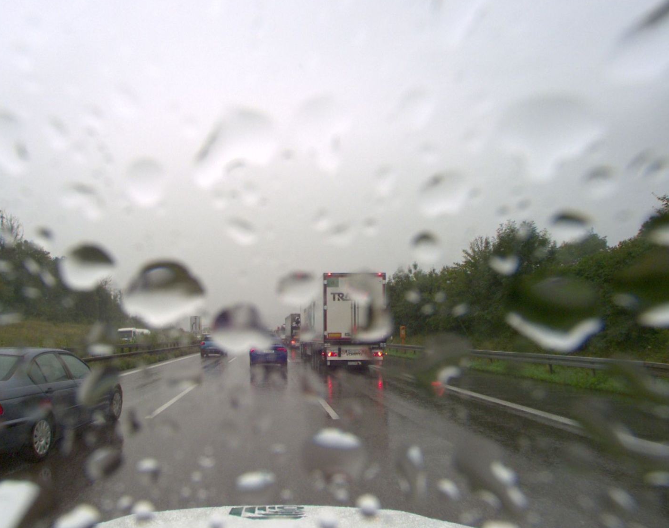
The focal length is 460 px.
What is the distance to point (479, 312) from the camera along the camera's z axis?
28627mm

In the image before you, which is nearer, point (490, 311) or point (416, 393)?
point (416, 393)

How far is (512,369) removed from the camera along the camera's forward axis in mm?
17496

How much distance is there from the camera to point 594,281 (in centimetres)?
2056

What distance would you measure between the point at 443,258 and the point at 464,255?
1625 cm

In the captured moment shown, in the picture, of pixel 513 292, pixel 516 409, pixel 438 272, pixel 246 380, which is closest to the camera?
pixel 516 409

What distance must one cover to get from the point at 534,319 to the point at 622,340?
5456 mm

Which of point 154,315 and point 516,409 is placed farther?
point 154,315

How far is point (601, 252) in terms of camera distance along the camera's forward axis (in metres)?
21.7

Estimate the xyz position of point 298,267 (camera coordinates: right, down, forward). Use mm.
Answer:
(-1619, 200, 19178)

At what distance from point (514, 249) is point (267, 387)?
16.4 m

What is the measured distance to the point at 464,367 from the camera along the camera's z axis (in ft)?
68.7

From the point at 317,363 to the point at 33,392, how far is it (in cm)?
1438

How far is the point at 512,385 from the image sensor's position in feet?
59.0

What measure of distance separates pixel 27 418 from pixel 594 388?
1371cm

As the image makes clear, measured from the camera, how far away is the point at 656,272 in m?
17.2

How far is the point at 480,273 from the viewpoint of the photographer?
3146cm

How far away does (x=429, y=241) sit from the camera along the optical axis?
63.5ft

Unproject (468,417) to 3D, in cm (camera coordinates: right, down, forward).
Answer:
(233, 275, 840)

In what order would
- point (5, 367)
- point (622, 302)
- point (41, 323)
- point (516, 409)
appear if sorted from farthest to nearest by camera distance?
point (41, 323)
point (622, 302)
point (516, 409)
point (5, 367)

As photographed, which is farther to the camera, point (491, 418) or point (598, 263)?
point (598, 263)

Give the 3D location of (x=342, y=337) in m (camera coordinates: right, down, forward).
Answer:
(0.20, 3.04, 18.99)

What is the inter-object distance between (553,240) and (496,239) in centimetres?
297
